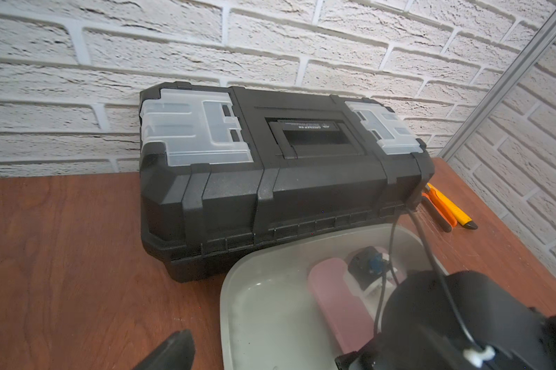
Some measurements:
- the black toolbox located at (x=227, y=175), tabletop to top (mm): 181
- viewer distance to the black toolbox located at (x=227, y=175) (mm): 232
